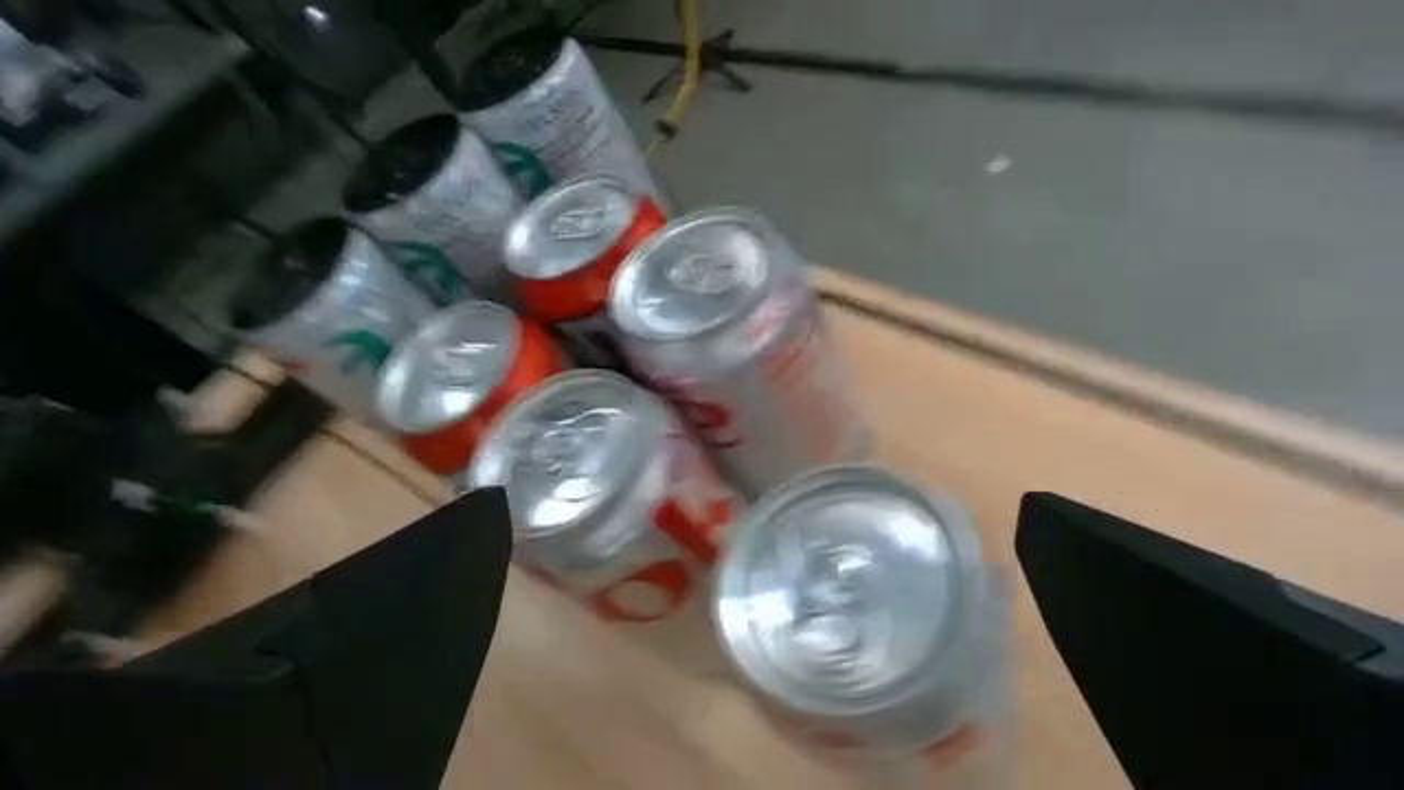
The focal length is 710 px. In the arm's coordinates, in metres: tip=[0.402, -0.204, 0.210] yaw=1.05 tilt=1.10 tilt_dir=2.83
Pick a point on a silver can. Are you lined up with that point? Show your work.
Silver can: at (845, 593)
Spot straight below the gripper: (858, 632)
Gap right in the image ≈ -0.003 m
Gap up in the image ≈ 0.009 m
Image right, in the arm's axes = (cos(yaw), sin(yaw)) = (cos(1.05), sin(1.05)) = (0.498, 0.867)
Image up, in the arm's axes = (-sin(yaw), cos(yaw)) = (-0.867, 0.498)
Move = gap right · image right + gap up · image up = -0.003 · (0.498, 0.867) + 0.009 · (-0.867, 0.498) = (-0.009, 0.002) m
Goal = tip + move = (0.402, -0.204) + (-0.009, 0.002) = (0.393, -0.202) m
Length of the move = √((-0.009)² + 0.002²) = 0.009 m
Lined up (within 0.02 m)? 0.009 < 0.02, so yes
